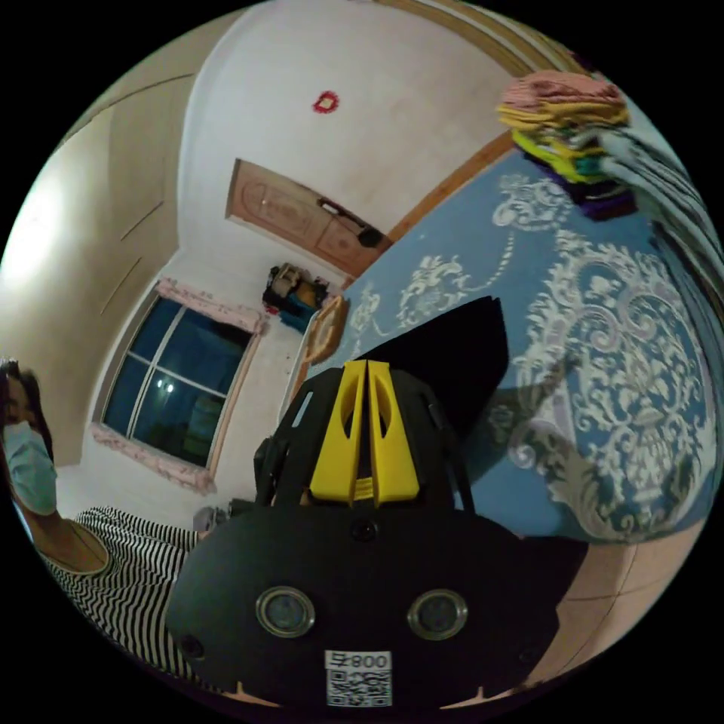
Input: distance camera the spot at pixel 238,219
A: 3.23 m
B: 5.22 m
Output: A
Input: In terms of distance to the camera, which is greater: the spot at pixel 352,325 or the spot at pixel 197,268?
A: the spot at pixel 352,325
B: the spot at pixel 197,268
Output: B
Input: Estimate how far from the lens the spot at pixel 203,304 is.
A: 3.93 m
B: 8.31 m
C: 37.10 m
D: 17.56 m
Output: A
